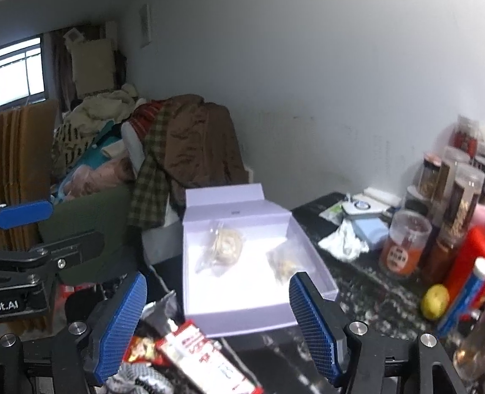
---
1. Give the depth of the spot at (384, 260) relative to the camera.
about 17.6 inches
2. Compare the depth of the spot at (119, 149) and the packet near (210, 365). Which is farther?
the spot at (119, 149)
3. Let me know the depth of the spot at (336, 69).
about 25.8 inches
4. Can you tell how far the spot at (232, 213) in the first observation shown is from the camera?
about 22.2 inches
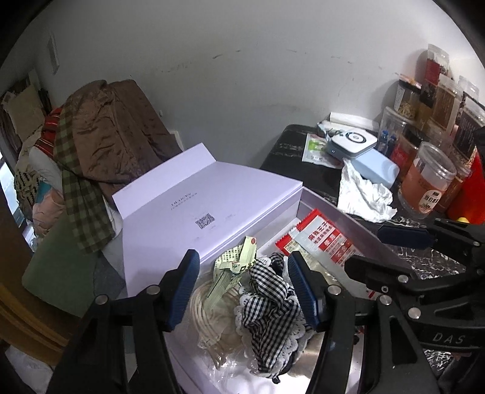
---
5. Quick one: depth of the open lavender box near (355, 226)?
about 6.6 inches
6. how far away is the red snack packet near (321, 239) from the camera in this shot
about 6.6 inches
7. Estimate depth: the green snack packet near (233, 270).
about 5.6 inches
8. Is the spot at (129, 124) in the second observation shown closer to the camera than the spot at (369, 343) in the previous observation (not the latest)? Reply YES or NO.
NO
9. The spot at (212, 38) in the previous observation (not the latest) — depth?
about 42.6 inches
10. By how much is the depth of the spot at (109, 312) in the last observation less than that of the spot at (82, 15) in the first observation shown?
76.8 inches
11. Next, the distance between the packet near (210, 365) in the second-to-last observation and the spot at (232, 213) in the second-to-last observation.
about 13.5 inches
